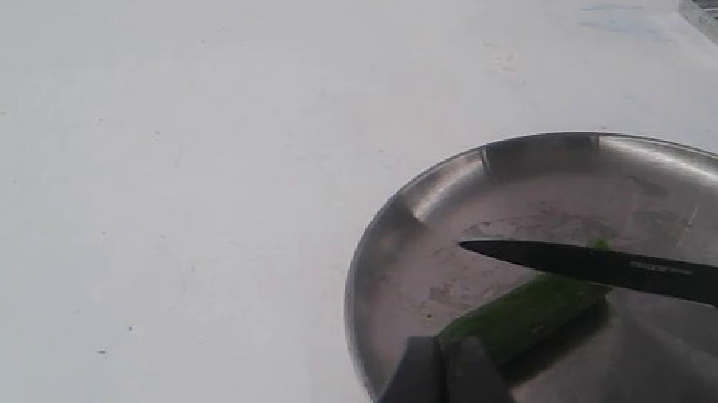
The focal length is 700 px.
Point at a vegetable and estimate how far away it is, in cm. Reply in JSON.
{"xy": [529, 310], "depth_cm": 29.6}
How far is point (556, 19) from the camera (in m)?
0.588
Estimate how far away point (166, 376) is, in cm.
28.4
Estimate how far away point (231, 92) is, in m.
0.482
